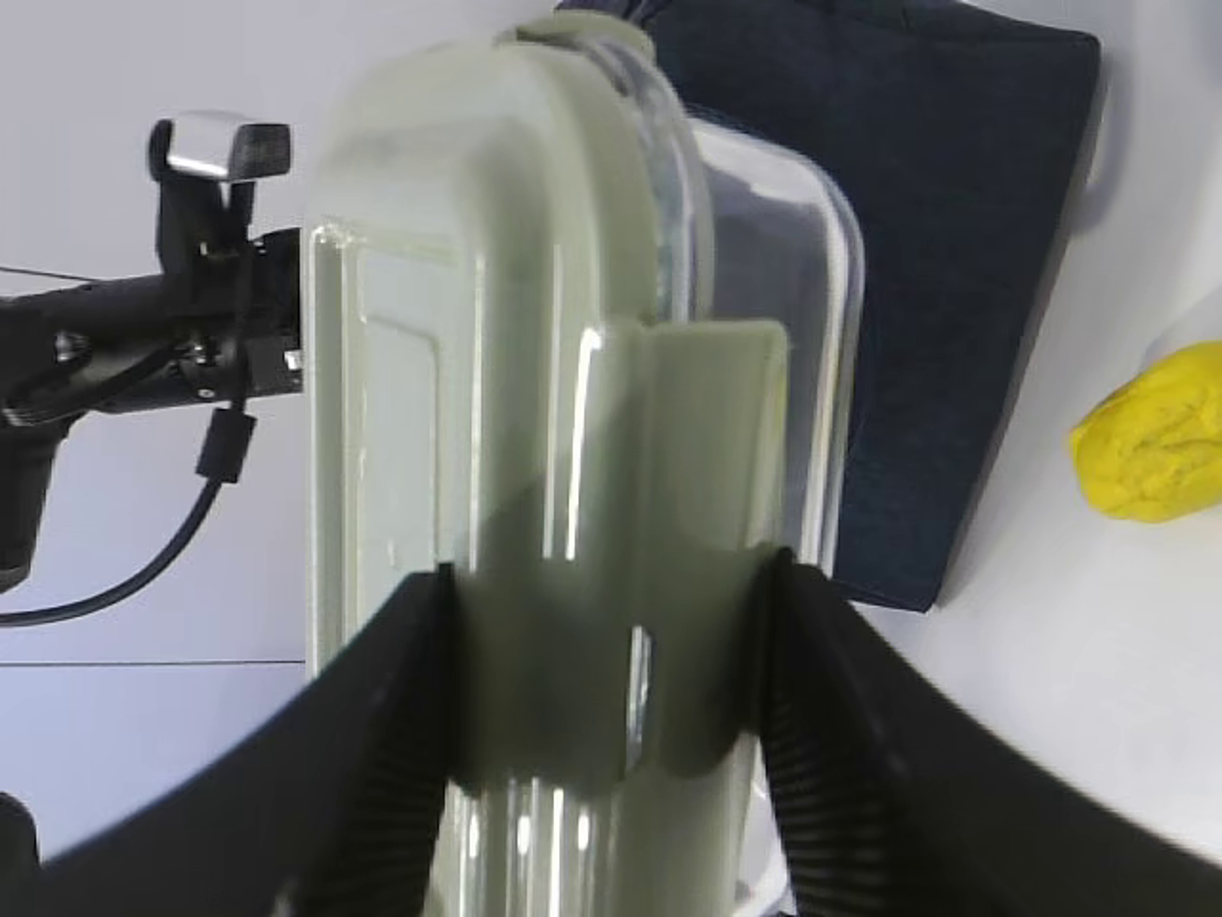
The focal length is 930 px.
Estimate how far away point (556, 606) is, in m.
0.100
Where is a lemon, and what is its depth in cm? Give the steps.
Pixel: (1148, 447)
Edges: (1146, 371), (1146, 520)
Span in pixels = 520 - 371 = 149 px
Actual span ≈ 4.3 cm
Depth = focal length × actual span / span in pixels = 930 × 4.3 / 149 = 26.8 cm
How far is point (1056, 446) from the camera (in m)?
0.343
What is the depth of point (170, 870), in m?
0.060
